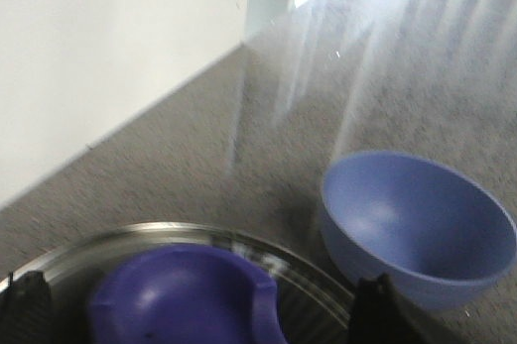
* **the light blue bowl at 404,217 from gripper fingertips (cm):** 36.3
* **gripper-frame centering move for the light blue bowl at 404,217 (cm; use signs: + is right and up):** 18.0, -11.9
